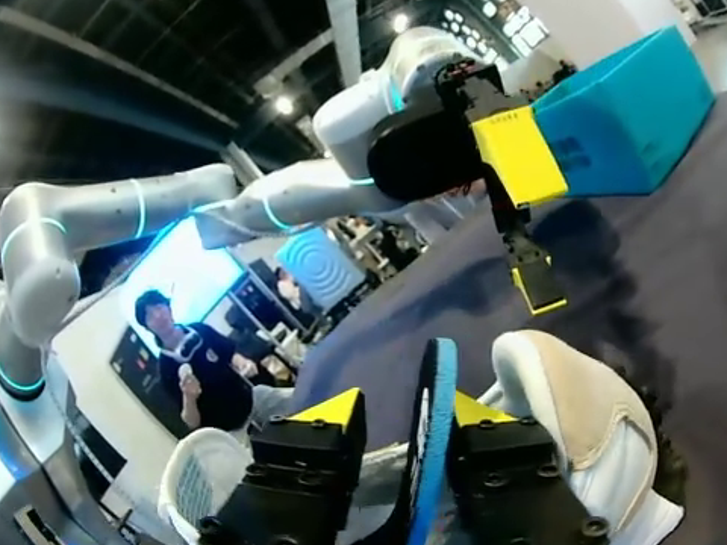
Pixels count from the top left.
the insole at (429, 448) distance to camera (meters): 0.08
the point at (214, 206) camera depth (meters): 0.52
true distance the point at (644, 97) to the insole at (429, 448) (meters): 0.40
